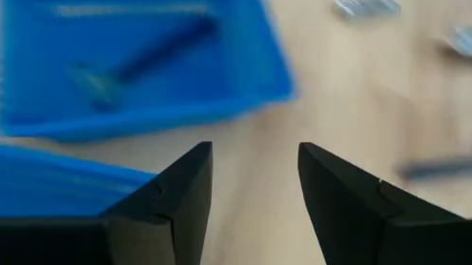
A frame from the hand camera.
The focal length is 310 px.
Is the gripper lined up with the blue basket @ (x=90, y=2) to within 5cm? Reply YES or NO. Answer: NO
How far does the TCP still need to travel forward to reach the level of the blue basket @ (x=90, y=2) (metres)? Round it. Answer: 0.13
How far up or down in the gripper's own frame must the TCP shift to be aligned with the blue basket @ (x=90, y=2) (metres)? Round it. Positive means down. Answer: -0.05
